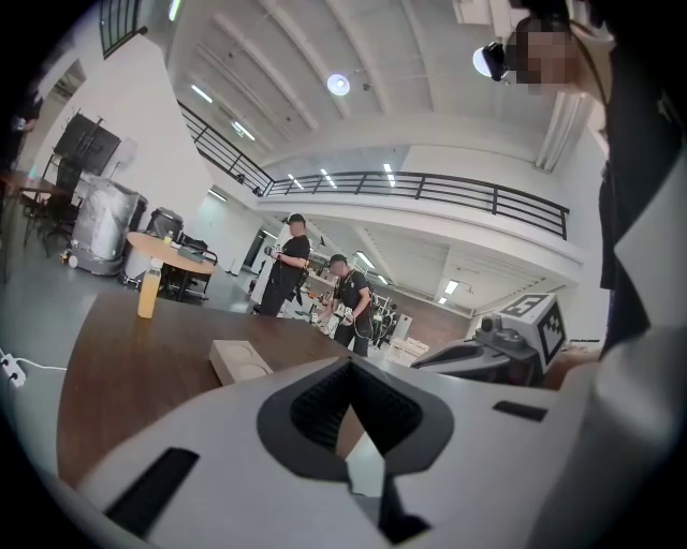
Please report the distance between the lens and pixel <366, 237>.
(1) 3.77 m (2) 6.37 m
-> 1
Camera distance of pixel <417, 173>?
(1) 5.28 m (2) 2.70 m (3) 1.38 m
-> 2
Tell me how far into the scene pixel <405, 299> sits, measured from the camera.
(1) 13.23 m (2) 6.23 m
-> 2
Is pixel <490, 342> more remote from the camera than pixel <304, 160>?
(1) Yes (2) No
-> 2
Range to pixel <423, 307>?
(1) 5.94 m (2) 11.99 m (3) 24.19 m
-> 1
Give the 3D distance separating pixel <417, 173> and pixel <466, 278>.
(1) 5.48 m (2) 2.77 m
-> 2
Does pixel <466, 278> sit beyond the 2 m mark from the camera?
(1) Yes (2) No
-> 1
